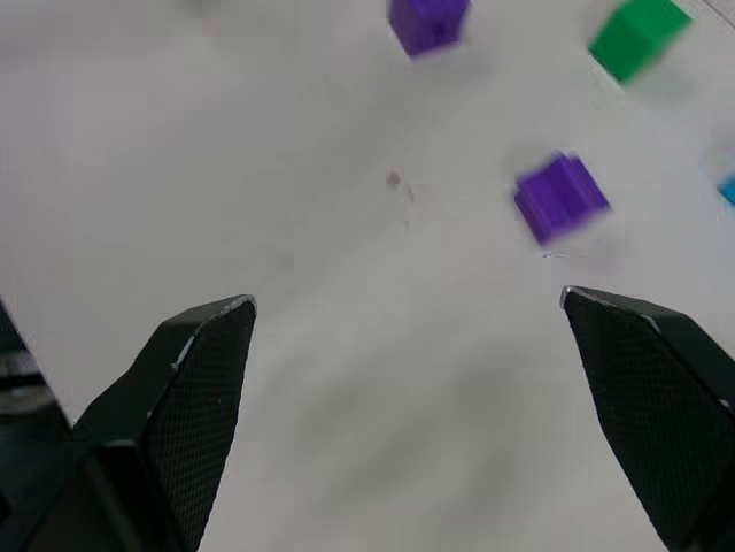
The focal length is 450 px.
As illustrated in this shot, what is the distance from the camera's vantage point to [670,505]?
6.8 cm

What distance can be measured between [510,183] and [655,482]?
169 millimetres

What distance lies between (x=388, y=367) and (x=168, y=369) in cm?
12.6

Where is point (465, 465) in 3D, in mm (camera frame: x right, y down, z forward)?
(34, 68, 158)

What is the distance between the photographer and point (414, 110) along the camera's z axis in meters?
0.230

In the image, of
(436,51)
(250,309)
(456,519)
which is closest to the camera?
(250,309)

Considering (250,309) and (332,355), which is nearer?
(250,309)

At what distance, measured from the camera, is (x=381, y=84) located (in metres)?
0.234

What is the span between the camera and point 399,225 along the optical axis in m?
0.207

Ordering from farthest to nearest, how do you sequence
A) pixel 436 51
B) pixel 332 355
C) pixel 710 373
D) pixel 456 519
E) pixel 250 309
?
pixel 436 51
pixel 332 355
pixel 456 519
pixel 250 309
pixel 710 373

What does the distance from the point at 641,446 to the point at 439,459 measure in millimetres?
98

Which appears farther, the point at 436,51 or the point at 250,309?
the point at 436,51

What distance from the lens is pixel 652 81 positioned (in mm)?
254

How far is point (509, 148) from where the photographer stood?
0.227 m

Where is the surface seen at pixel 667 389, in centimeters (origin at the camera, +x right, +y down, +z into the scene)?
(4.5, 1.8, 6.7)

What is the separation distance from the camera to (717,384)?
60 mm

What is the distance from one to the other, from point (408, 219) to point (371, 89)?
76 millimetres

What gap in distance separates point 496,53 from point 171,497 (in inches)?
10.35

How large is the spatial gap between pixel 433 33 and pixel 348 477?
21.1 cm

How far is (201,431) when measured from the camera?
0.070 metres

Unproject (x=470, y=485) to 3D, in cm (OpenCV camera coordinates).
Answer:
(3.5, 7.4, 15.4)

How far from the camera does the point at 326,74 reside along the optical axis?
0.233m
